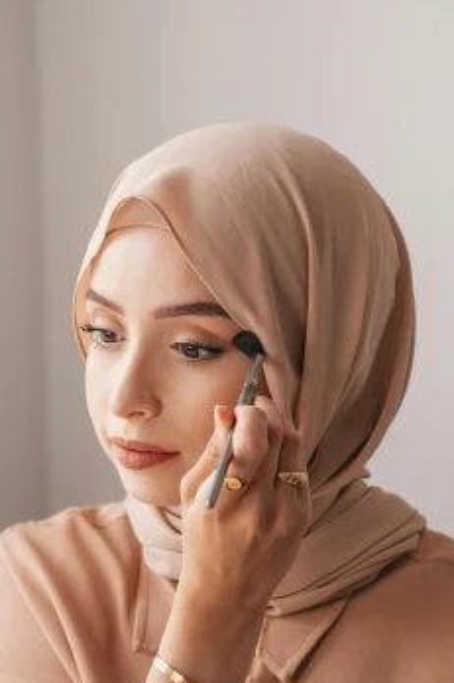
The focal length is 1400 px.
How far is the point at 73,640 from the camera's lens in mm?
1122

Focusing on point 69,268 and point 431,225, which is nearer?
point 431,225

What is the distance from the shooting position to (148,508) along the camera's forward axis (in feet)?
3.61

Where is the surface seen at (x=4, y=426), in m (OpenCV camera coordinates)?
(-0.33, 0.13, 2.10)

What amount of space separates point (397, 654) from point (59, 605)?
27 cm

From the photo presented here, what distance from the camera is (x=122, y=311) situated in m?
1.02

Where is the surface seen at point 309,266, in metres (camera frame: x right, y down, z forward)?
(0.06, -0.05, 1.01)

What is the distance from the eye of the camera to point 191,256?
38.4 inches

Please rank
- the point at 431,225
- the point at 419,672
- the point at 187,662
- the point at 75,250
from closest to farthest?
1. the point at 187,662
2. the point at 419,672
3. the point at 431,225
4. the point at 75,250

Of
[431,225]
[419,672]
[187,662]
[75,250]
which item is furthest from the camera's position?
[75,250]

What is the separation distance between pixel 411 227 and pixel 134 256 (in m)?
0.84

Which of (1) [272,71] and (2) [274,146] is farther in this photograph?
(1) [272,71]

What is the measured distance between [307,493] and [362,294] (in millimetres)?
169

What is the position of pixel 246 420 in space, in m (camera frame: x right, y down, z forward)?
(0.01, 0.05, 0.91)

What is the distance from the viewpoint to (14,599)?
3.86 ft

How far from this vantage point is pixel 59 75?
209 centimetres

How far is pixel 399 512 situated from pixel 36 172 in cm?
113

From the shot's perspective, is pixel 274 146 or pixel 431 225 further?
pixel 431 225

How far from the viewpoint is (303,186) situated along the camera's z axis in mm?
1019

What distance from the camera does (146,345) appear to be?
100 cm

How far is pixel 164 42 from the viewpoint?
1983mm

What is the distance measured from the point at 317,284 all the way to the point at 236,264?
66 millimetres

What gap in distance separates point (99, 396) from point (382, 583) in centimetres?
29
